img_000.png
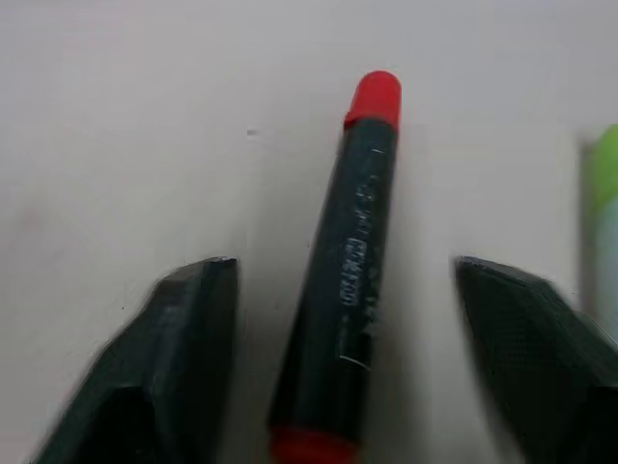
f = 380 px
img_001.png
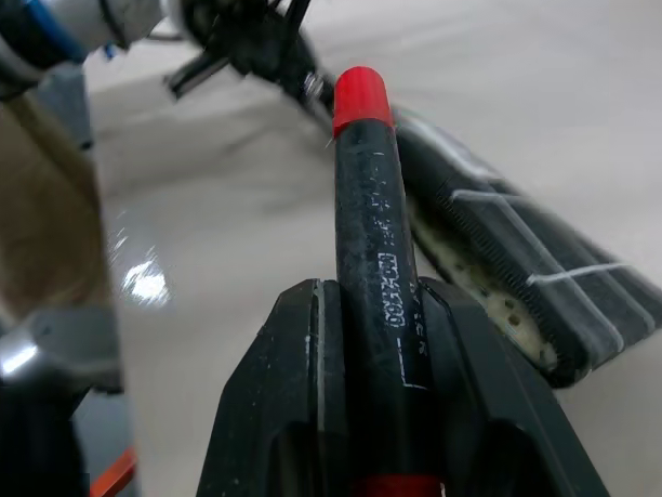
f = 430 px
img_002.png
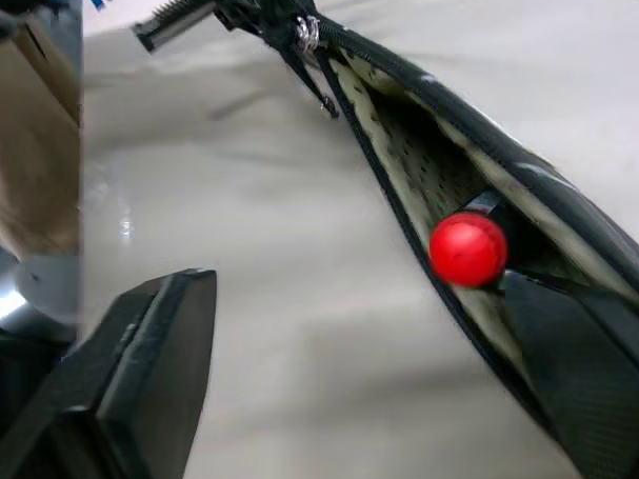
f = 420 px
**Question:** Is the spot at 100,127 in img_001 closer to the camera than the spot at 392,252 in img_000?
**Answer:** No.

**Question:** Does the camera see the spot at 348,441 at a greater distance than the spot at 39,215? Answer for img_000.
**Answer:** No.

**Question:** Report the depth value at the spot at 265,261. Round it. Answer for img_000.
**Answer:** About 0.11 m.

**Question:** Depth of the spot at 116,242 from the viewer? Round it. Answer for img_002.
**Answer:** About 0.23 m.

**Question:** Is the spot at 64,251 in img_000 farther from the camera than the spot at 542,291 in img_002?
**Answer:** Yes.

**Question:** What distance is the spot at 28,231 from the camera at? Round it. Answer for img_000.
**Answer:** About 0.11 m.

